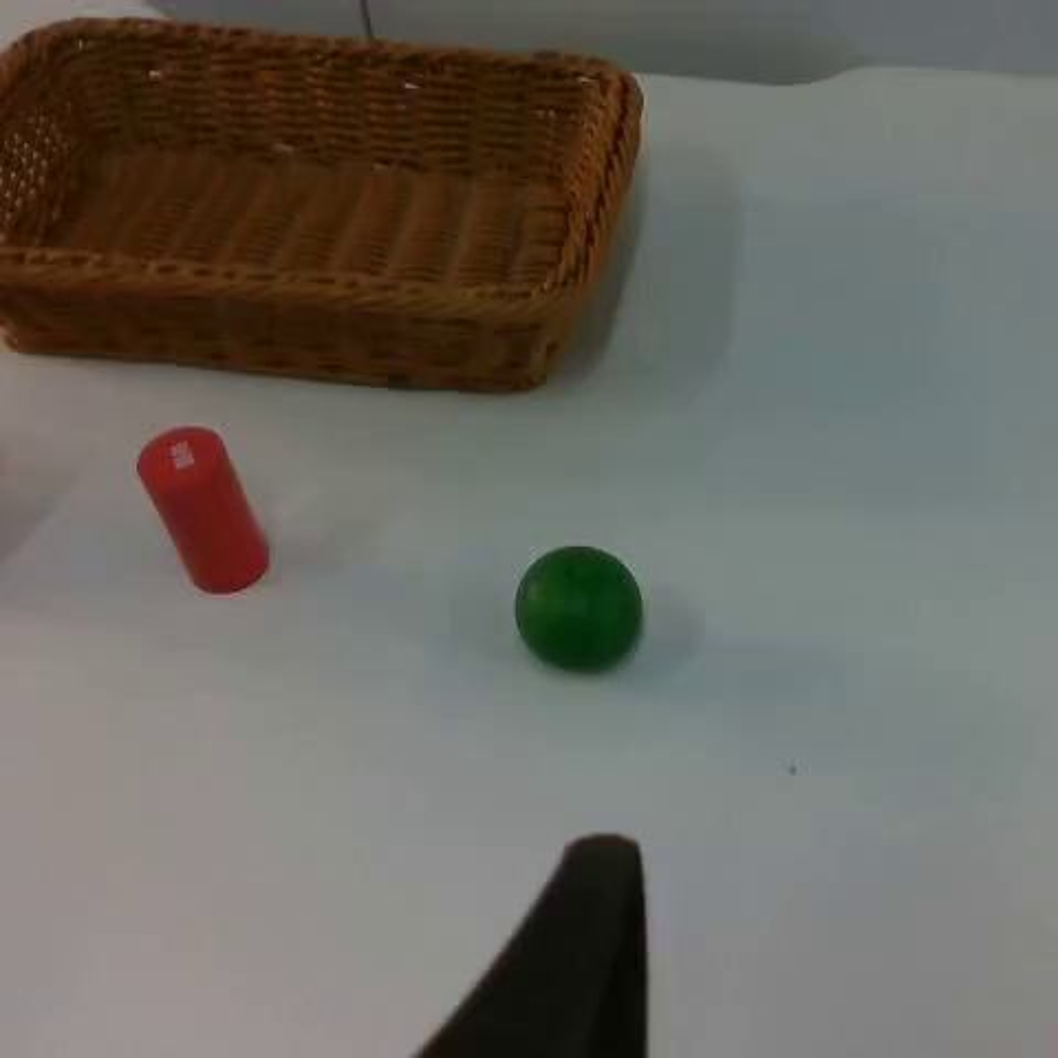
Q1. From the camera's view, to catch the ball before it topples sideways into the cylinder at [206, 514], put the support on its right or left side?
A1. Left.

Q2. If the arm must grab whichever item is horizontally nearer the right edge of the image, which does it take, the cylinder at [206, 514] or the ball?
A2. The ball.

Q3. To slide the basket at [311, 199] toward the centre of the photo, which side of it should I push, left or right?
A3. Left.

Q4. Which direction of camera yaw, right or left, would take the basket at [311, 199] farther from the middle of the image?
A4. Right.

